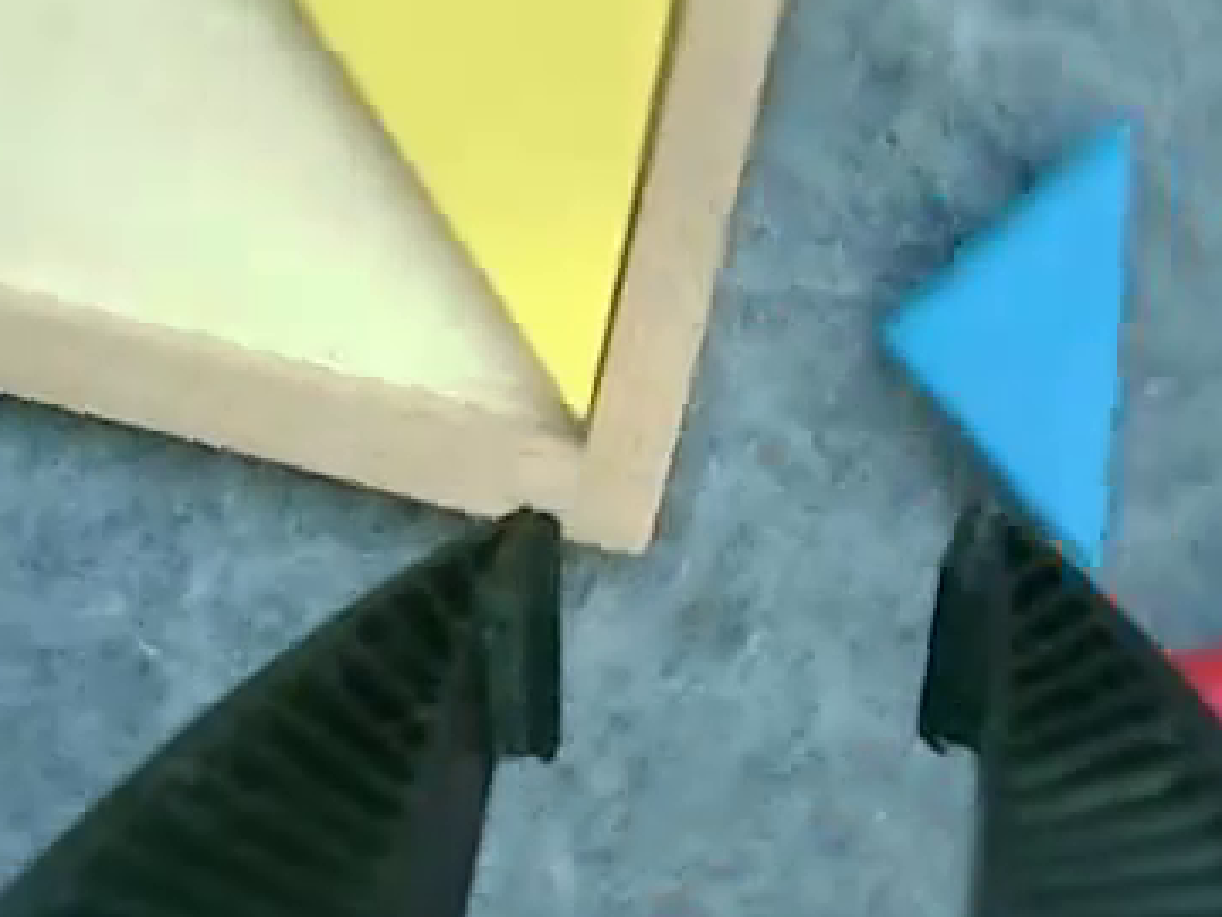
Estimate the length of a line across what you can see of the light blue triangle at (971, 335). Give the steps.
Real span ≈ 2.4 cm
Edges: (887, 330), (1117, 345)
Span in the image = √((1117 − 887)² + (345 − 330)²) = 230 px
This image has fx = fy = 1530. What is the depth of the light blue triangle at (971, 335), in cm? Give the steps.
Distance = focal length × real span / span in the image = 1530 × 2.4 / 230 = 16.0 cm
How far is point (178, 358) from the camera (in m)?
0.17
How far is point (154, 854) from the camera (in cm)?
8.6
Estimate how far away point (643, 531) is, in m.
0.17
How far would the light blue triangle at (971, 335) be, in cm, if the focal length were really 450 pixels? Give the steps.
Distance = focal length × real span / span in the image = 450 × 2.4 / 230 = 4.7 cm
